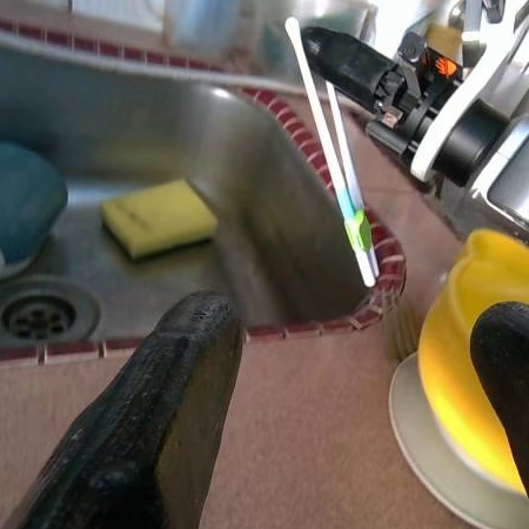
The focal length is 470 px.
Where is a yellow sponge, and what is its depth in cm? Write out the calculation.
Position in the image: (159, 218)
Endpoints: (111, 232), (205, 205)
Size in pixels = sqrt((205 - 111)^2 + (232 - 205)^2) = 98 px
Physical size: about 9.3 cm
Depth = focal length * physical size / size in pixels = 470 * 9.3 / 98 = 44.6 cm
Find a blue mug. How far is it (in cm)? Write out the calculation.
Position in the image: (7, 196)
Endpoints: (7, 142), (7, 275)
Size in pixels = 275 - 142 = 133 px
Physical size: about 10.8 cm
Depth = focal length * physical size / size in pixels = 470 * 10.8 / 133 = 38.2 cm
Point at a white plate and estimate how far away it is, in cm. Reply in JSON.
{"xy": [501, 511], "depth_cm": 17.5}
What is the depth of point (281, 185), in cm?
42.5
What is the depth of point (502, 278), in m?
0.220
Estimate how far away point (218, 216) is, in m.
0.500
